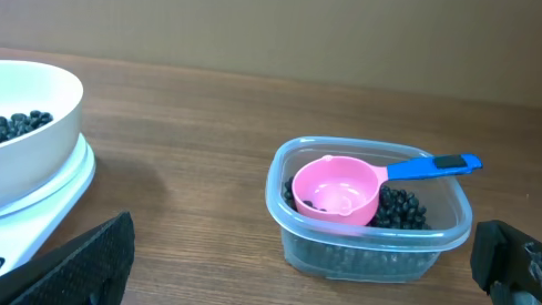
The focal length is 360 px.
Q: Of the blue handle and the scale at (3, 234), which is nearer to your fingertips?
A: blue handle
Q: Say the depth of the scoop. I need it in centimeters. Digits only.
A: 32.3
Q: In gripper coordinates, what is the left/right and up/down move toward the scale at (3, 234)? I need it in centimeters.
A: 22.6 to the left, then 12.5 down
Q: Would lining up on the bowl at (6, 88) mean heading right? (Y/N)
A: N.
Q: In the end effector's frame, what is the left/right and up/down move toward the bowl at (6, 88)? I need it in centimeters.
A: 29.4 to the left, then 5.7 down
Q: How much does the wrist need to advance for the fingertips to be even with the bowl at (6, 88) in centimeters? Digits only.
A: 24.5
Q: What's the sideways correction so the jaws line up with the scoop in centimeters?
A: 2.5 to the right
